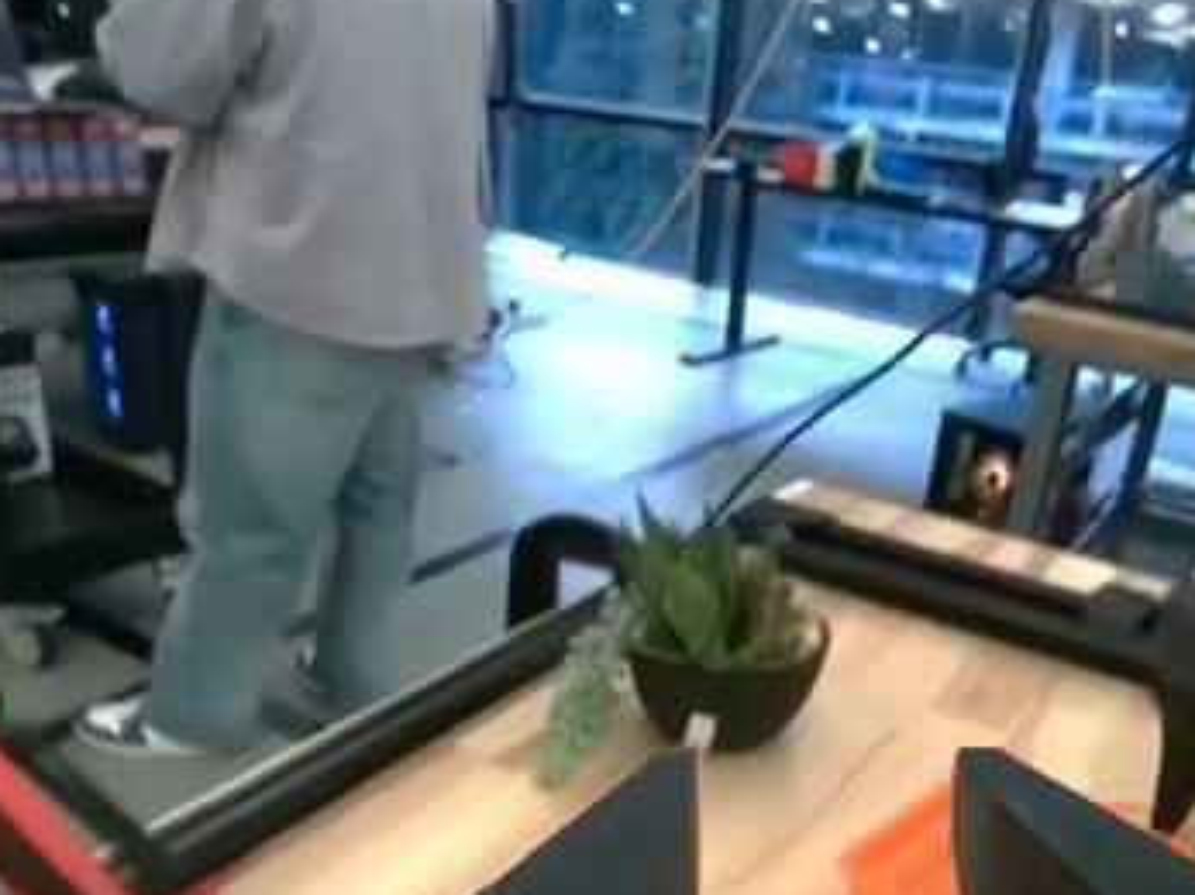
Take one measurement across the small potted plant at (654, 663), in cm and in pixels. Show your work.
Physical size: about 11.0 cm
Edge pixels: (579, 635), (792, 715)
Apparent size = sqrt((792 - 579)^2 + (715 - 635)^2) = 228 px
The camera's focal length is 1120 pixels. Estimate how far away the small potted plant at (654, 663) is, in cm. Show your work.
Distance = focal length * physical size / apparent size = 1120 * 11.0 / 228 = 54.0 cm
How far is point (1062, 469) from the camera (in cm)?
244.3
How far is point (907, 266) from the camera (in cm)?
480.2
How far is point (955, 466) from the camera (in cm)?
270.2
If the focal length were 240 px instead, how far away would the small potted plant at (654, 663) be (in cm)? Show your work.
Distance = focal length * physical size / apparent size = 240 * 11.0 / 228 = 11.6 cm
